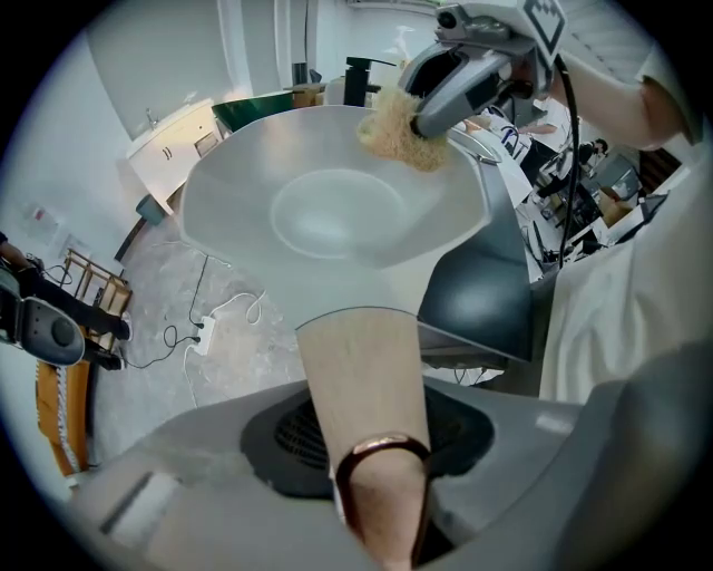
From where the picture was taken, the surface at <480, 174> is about 350 millimeters away.
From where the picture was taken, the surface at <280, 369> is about 833 millimeters away.
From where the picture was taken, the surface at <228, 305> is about 889 millimeters away.
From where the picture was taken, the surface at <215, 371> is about 751 millimeters away.
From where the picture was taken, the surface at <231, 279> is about 944 millimeters away.
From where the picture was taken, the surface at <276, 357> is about 850 millimeters away.
